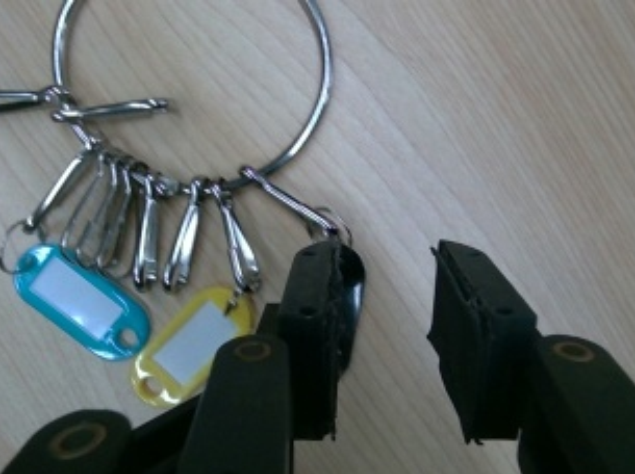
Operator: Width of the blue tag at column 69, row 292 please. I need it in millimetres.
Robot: About 20 mm across.
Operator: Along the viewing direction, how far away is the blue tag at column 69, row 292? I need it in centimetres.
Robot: Somewhere near 14.3 cm.
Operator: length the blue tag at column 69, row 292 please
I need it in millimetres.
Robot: around 47 mm
